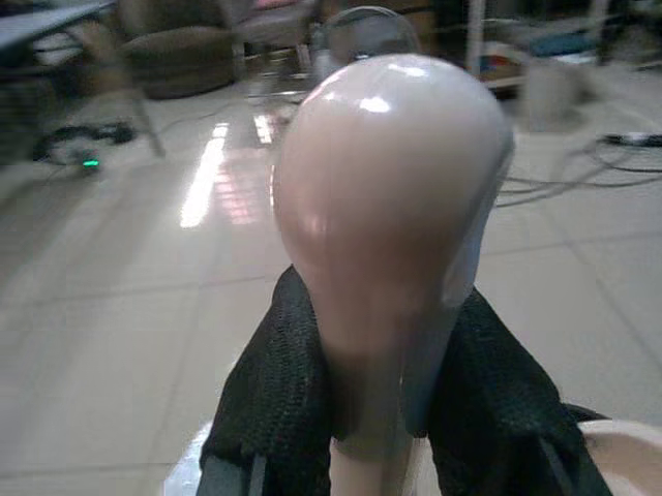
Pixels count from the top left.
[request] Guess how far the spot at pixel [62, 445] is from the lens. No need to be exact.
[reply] 86 centimetres.
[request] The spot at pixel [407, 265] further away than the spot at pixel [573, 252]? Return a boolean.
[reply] False
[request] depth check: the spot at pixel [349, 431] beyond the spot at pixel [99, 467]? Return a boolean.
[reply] False
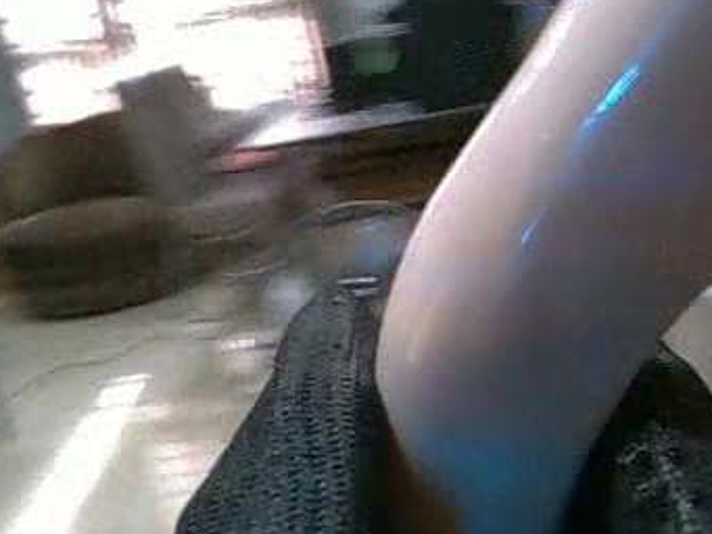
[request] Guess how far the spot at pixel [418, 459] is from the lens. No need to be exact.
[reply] 7 centimetres.
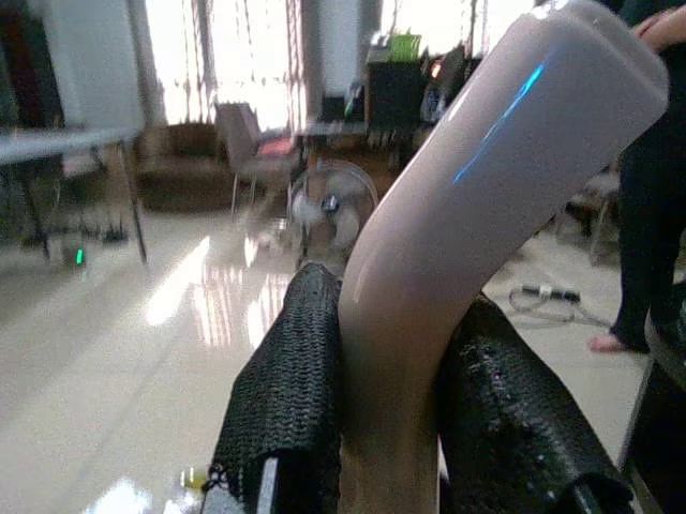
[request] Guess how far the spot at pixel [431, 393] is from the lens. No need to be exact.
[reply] 7 centimetres.
